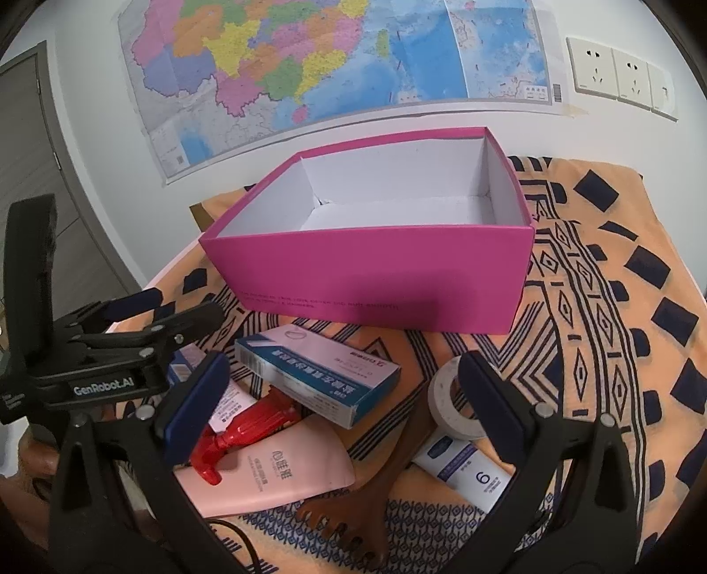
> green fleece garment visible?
no
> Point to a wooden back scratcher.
[376, 490]
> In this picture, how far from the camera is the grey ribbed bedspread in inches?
not in the image
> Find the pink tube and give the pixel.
[282, 471]
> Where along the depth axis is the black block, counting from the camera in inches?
not in frame
